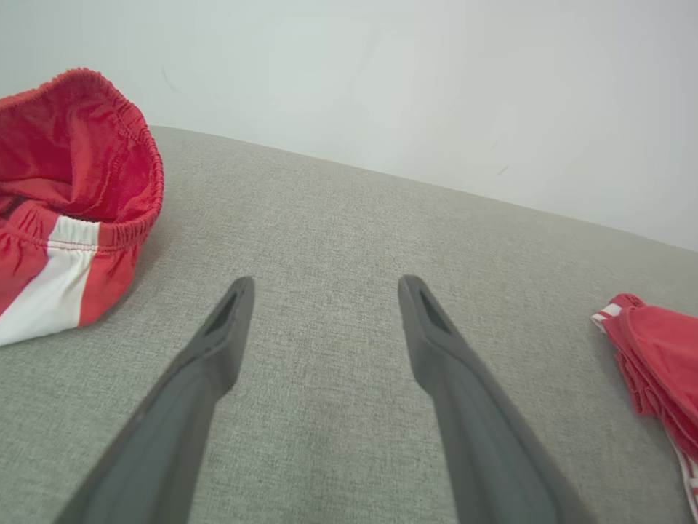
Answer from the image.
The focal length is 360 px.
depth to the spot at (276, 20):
51.8 cm
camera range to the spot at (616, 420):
21.5 cm
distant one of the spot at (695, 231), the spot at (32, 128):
the spot at (695, 231)
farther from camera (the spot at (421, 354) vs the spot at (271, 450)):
the spot at (271, 450)
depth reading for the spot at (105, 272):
17.6 cm
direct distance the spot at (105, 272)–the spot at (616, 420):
30.6 cm
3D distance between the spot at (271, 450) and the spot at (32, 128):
22.7 cm
